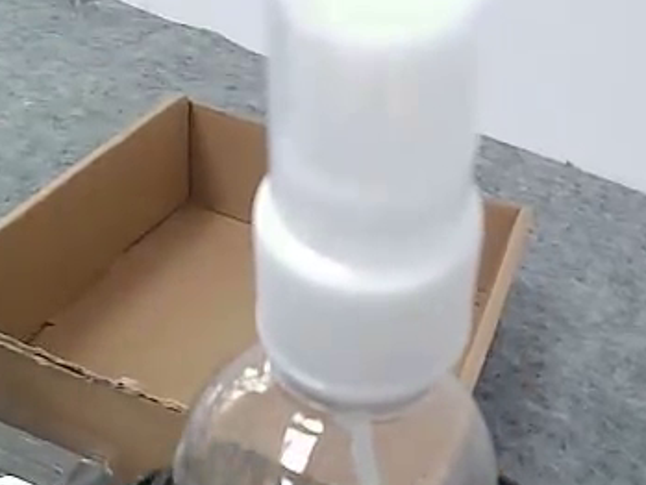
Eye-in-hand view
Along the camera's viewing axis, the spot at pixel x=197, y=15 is 53.8 cm out.
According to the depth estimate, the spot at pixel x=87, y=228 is 30.8 cm from the camera.
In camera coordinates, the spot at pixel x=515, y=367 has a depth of 32.1 cm.
